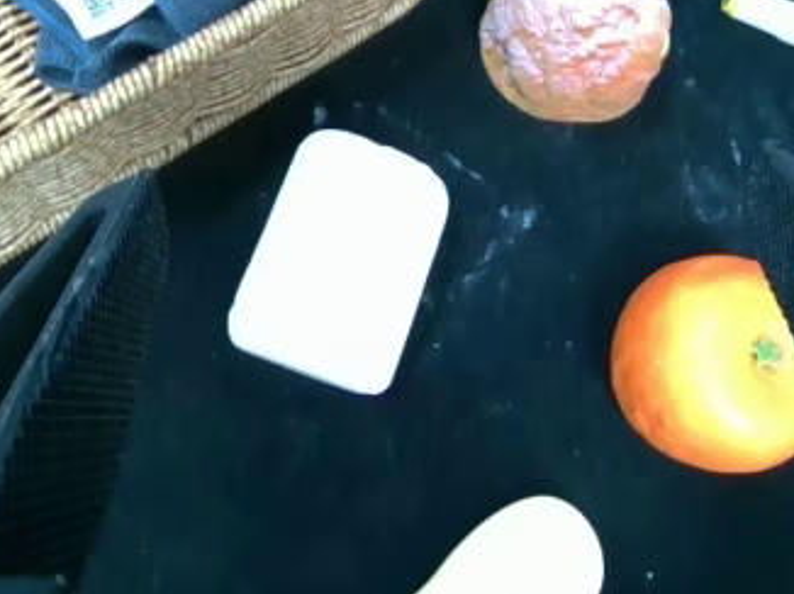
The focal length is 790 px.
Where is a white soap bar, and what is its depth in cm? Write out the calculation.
Location: (327, 295)
Opposite edges: (301, 370), (385, 147)
Size in pixels = sqrt((385 - 301)**2 + (370 - 147)**2) = 238 px
Real size ~ 8.4 cm
Distance from the camera = focal length * real size / size in pixels = 790 * 8.4 / 238 = 27.9 cm
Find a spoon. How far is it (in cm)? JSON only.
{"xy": [517, 580], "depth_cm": 26.2}
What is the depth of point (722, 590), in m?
0.279
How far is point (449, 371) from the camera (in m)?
0.288
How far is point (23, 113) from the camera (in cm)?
28.3
